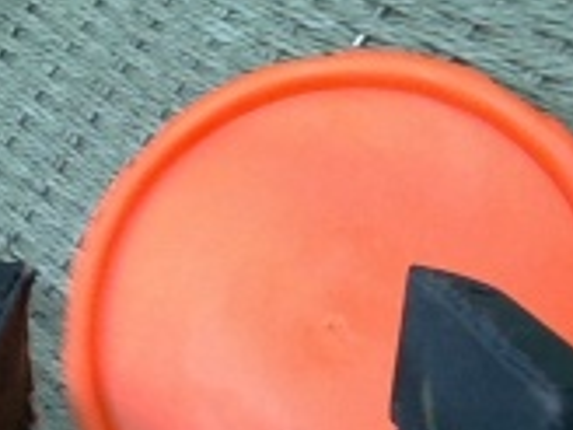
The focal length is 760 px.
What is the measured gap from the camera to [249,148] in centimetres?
22.3

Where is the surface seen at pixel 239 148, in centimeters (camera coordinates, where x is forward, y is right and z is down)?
(22.4, -1.5, -1.9)

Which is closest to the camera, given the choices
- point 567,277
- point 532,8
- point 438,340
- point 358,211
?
point 438,340

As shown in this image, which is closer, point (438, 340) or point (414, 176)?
point (438, 340)

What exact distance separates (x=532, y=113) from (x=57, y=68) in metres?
0.170

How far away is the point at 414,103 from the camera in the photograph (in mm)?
211

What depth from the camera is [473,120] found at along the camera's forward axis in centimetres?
20.4

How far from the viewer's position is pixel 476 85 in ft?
0.664

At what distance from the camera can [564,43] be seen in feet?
0.753

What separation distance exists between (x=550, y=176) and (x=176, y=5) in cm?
14.4

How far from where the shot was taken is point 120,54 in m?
0.274

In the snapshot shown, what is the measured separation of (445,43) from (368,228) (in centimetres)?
6.6

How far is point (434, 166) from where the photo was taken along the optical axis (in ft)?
0.676

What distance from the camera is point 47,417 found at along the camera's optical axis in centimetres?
23.9

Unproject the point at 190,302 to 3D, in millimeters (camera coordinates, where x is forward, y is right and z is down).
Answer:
(216, -28, 25)

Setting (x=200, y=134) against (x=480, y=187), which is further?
(x=200, y=134)

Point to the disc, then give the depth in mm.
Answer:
(305, 277), 210 mm
